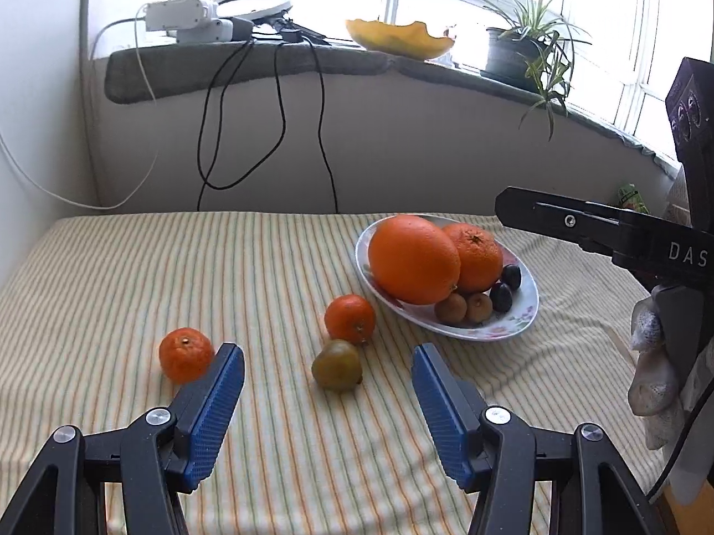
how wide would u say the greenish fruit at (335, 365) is 33 millimeters.
